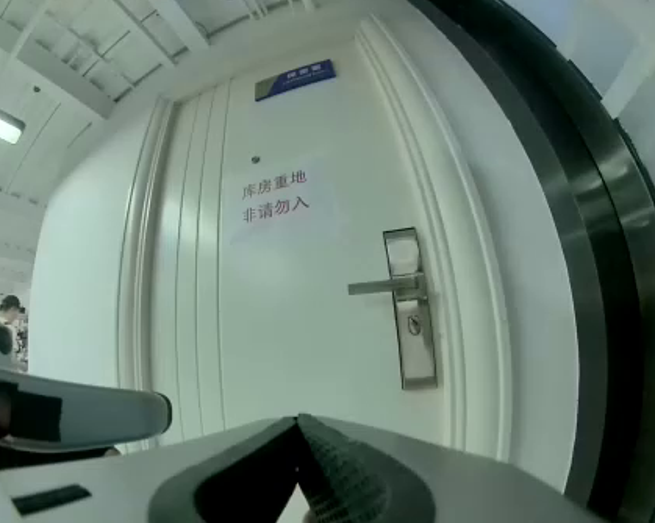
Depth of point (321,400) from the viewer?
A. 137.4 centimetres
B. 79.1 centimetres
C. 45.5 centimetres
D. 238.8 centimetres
C
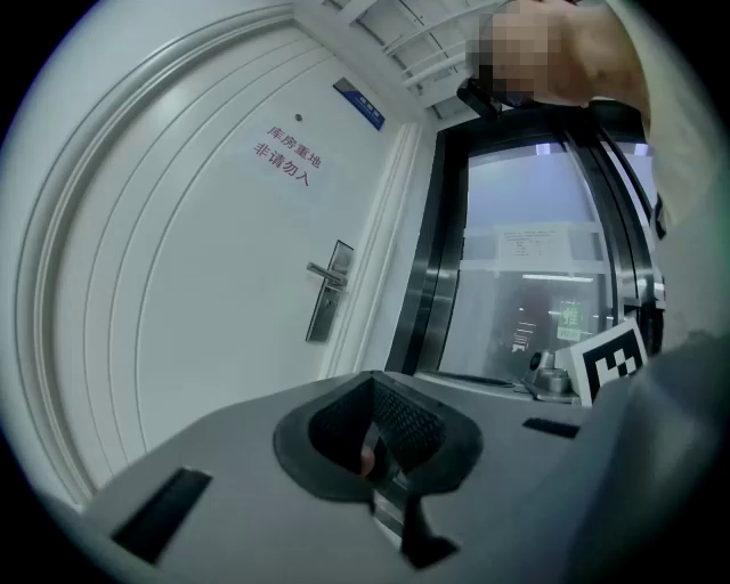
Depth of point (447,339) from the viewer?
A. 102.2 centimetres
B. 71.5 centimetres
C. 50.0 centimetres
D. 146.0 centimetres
B
